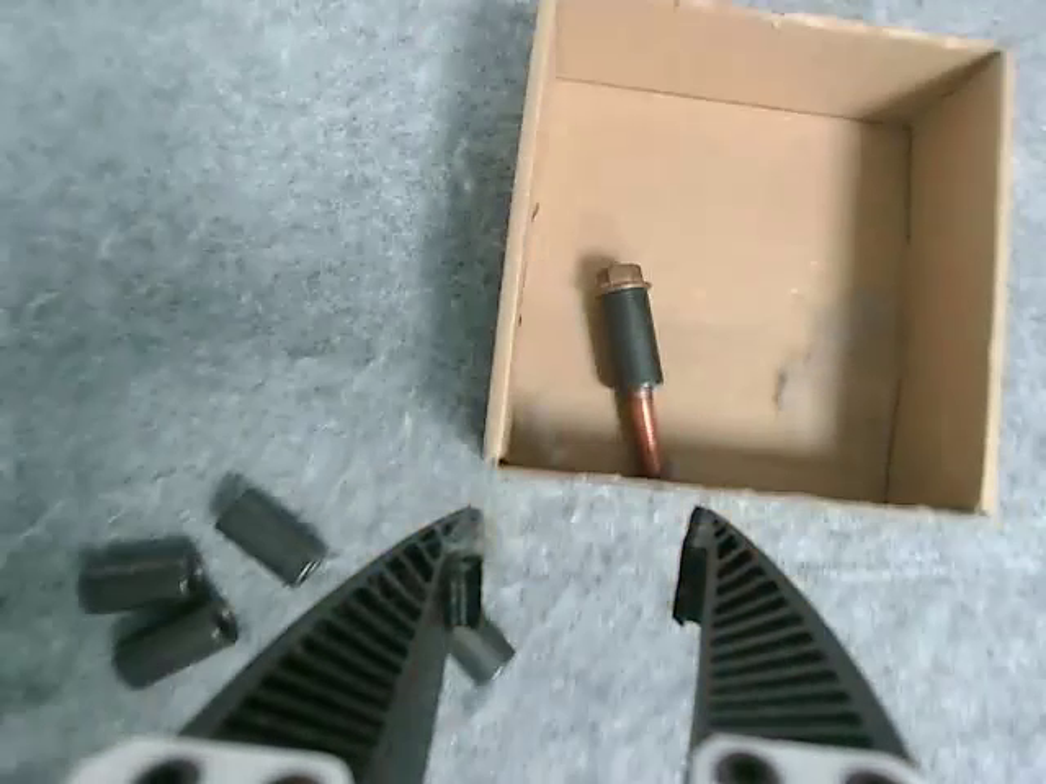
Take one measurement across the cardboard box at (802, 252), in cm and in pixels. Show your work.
Physical size ≈ 15.1 cm
Edge pixels: (510, 224), (1006, 272)
Size in pixels = √((1006 − 510)² + (272 − 224)²) = 498 px
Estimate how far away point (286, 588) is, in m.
0.25
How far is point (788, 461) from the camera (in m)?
0.27
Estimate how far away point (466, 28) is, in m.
0.28
